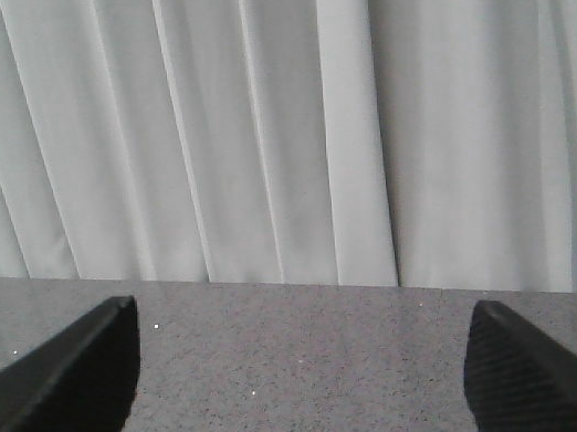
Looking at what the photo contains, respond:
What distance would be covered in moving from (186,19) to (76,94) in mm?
249

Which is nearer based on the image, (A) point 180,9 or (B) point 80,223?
(A) point 180,9

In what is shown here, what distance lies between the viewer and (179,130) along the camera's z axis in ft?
2.749

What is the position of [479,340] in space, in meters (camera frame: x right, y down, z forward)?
(0.039, 0.025, 0.111)

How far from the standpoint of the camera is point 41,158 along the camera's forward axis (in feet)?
3.168

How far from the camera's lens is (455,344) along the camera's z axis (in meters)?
0.663

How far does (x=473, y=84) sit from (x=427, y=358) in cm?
34.8

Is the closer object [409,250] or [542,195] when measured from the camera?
[542,195]

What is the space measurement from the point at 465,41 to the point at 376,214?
0.260 m

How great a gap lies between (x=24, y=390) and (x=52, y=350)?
0.012 m

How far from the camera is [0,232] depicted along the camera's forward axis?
1.069 metres

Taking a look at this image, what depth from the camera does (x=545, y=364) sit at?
0.295 feet

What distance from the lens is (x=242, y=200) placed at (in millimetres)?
872

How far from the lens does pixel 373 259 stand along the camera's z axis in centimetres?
81.7

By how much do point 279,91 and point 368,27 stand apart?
154 millimetres

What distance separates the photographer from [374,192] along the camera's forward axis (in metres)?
0.773

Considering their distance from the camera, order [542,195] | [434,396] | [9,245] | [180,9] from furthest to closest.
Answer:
[9,245] → [180,9] → [542,195] → [434,396]

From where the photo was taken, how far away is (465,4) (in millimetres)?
665

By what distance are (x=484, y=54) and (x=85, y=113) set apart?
0.622 metres

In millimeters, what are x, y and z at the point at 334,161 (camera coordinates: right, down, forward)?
(65, -77, 783)

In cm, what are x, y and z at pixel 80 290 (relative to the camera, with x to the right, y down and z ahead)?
(-36.8, 13.1, 99.6)

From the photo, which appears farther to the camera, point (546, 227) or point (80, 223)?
point (80, 223)

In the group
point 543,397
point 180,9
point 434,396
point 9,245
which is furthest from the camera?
point 9,245
